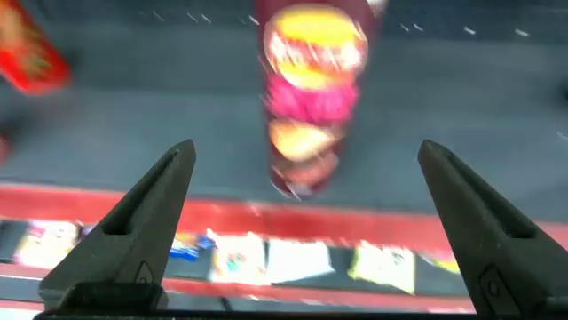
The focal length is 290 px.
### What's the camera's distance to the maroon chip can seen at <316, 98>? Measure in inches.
Approximately 7.1 in.

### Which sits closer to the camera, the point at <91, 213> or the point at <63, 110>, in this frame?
The point at <91, 213>.

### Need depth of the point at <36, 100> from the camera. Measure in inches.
Approximately 13.7 in.

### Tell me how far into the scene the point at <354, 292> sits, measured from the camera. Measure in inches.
Approximately 25.2 in.

